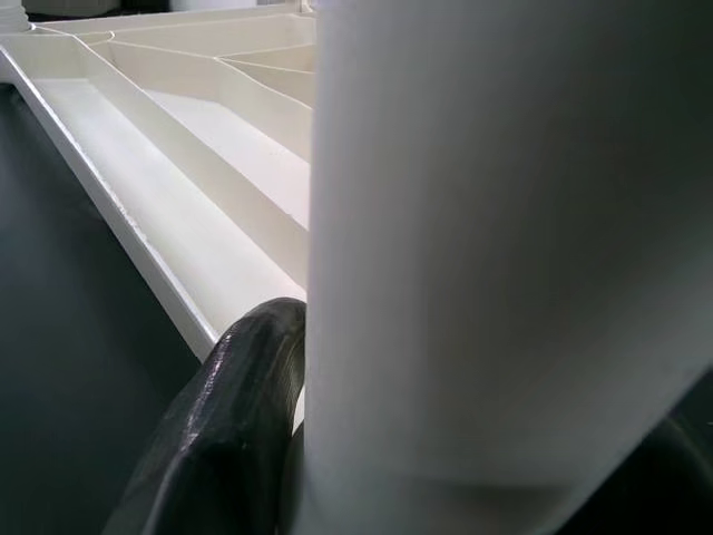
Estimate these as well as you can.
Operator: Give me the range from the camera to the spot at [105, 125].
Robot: 266 millimeters.
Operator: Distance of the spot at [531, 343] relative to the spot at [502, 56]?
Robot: 32 millimeters.
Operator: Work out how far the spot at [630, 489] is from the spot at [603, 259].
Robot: 36 millimeters.
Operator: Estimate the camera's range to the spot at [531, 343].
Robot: 53 millimeters.
